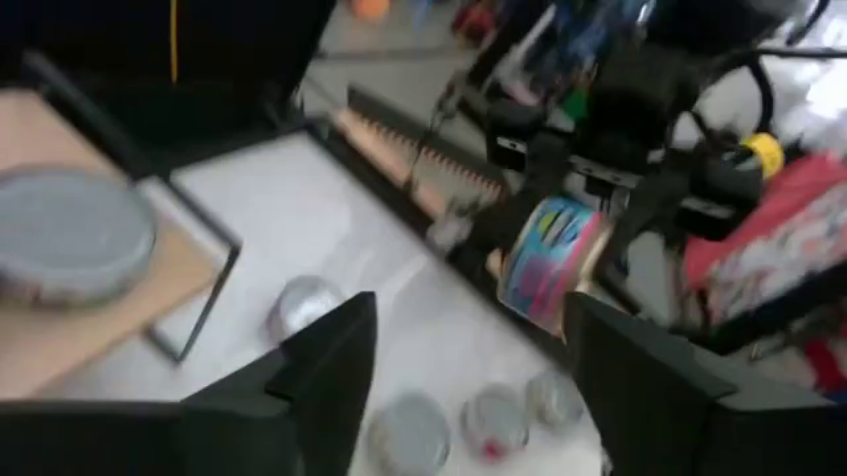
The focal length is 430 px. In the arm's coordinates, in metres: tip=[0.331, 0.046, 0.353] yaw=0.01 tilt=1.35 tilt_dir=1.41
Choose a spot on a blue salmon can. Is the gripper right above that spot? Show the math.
Blue salmon can: pixel (565, 226)
Spot straight below the gripper: below the image
Error right in the image ≈ 0.082 m
Error up in the image ≈ 0.116 m
Image right, in the arm's axes = (cos(yaw), sin(yaw)) = (cos(0.01), sin(0.01)) = (1.000, 0.010)
Image up, in the arm's axes = (-sin(yaw), cos(yaw)) = (-0.010, 1.000)
Move = error right × image right + error up × image up = 0.082 × (1.000, 0.010) + 0.116 × (-0.010, 1.000) = (0.081, 0.117) m
Target = tip + move = (0.331, 0.046) + (0.081, 0.117) = (0.412, 0.163) m
Distance to move = √(0.081² + 0.117²) = 0.142 m
Lined up (within 0.02 m)? 0.142 ≥ 0.02, so no
